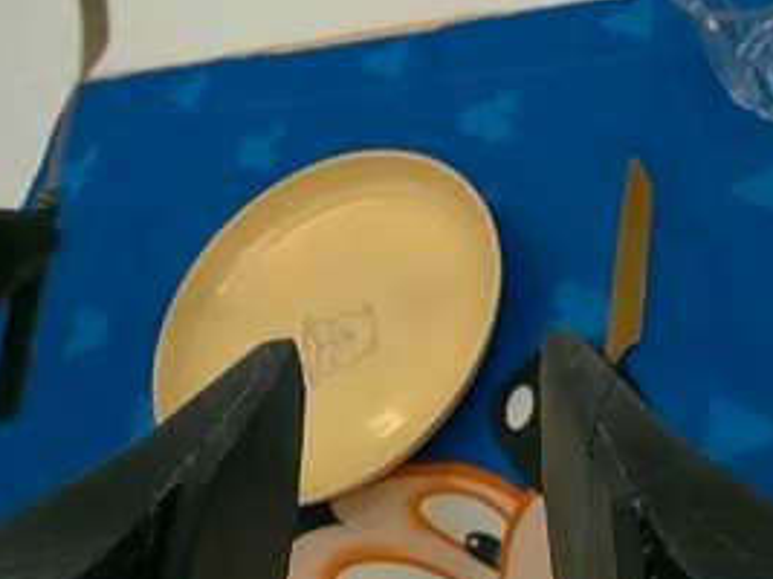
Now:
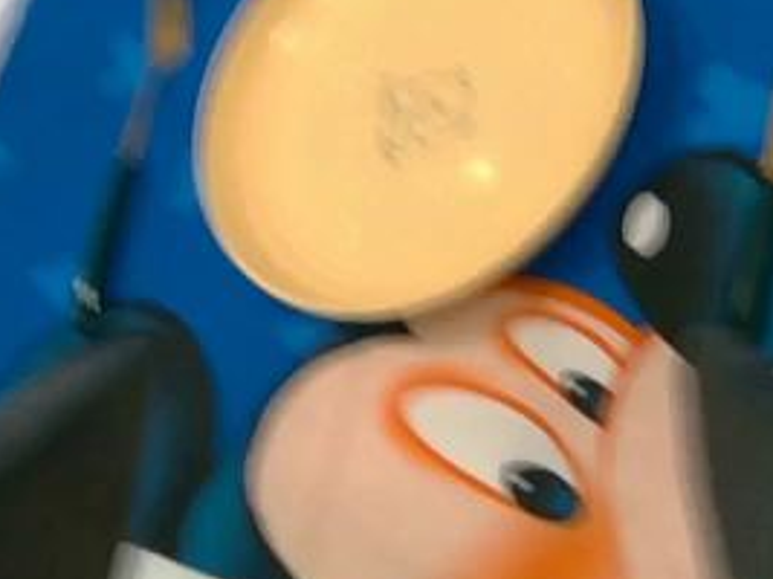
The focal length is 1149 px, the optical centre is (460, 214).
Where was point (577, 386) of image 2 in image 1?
[476, 542]
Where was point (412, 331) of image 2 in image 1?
[341, 520]
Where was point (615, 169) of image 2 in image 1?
[487, 365]
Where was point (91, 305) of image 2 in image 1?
hidden
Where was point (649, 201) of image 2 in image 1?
[525, 391]
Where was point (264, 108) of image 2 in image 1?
[207, 353]
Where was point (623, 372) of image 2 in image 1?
[510, 524]
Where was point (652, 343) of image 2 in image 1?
[530, 497]
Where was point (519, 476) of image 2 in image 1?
out of view
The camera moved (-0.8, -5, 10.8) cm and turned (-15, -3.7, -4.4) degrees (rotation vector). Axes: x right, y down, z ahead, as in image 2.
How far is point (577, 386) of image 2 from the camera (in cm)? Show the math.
Match in image 1: (476, 542)
Lens distortion: small
Corrected for the turn = (476, 542) rotated by (15, 3.7, 4.4) degrees = (536, 236)
Parallax in y = 236 - 386 = -150 px
Pixels from centre = 236 - 214 = 22 px
Depth = (focal length * move down - pixels from centre * move ahead) / parallax = (1149 * (-5) - 22 * 10.8) / (-150) = (-5745 - 237.6) / (-150) = -5982.6 / (-150) = 39.9 cm
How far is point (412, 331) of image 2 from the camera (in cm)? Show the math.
Match in image 1: (341, 520)
Lens distortion: small
Corrected for the turn = (341, 520) rotated by (15, 3.7, 4.4) degrees = (408, 205)
Parallax in y = 205 - 331 = -126 px
Pixels from centre = 205 - 214 = -9 px
Depth = (focal length * move down - pixels from centre * move ahead) / parallax = (1149 * (-5) - (-9) * 10.8) / (-126) = (-5745 - (-97.2)) / (-126) = -5647.8 / (-126) = 44.8 cm
